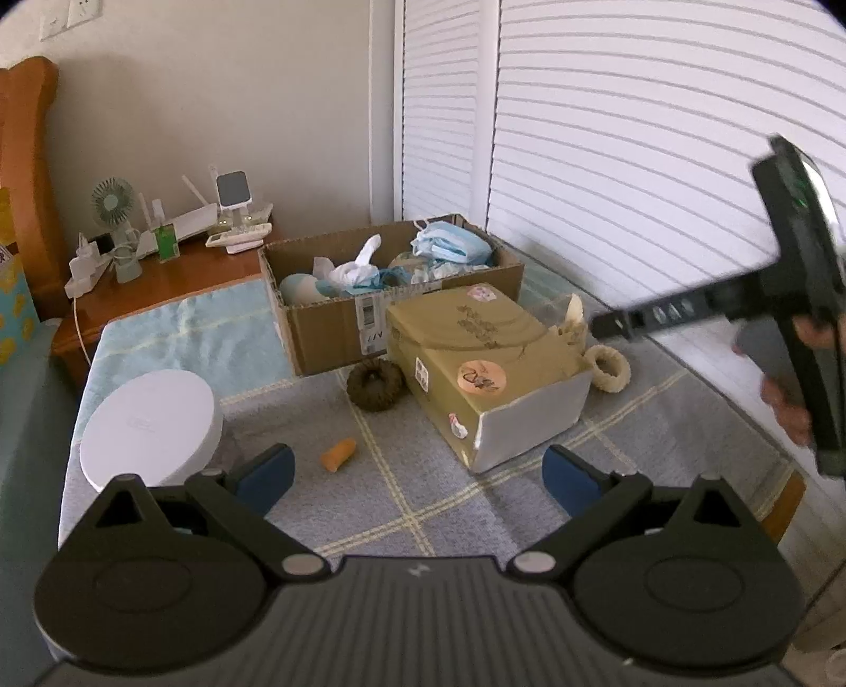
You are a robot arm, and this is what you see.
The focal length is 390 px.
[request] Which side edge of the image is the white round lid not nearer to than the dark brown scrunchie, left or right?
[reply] right
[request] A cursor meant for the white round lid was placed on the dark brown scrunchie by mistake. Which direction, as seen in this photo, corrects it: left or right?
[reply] left
